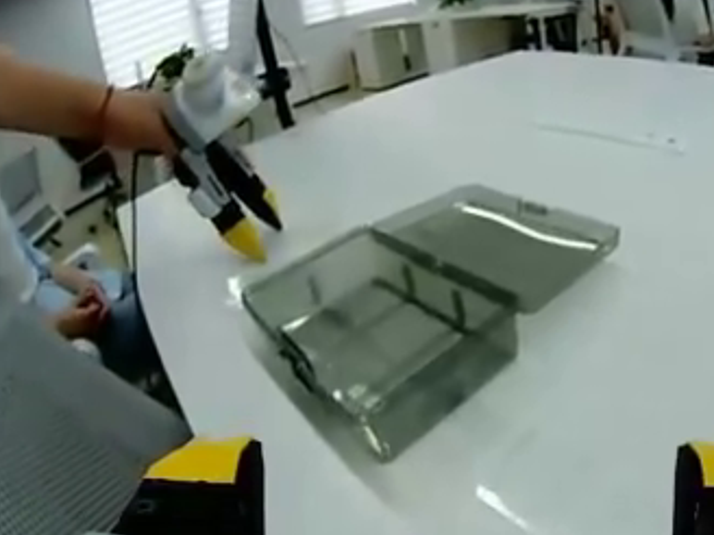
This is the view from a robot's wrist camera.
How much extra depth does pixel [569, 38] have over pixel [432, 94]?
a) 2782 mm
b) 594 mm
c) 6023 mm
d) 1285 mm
a)

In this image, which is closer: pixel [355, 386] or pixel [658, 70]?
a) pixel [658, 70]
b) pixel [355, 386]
b)

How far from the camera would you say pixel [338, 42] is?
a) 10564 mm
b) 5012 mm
b)

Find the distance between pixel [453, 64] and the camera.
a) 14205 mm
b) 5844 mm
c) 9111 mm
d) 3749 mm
d)

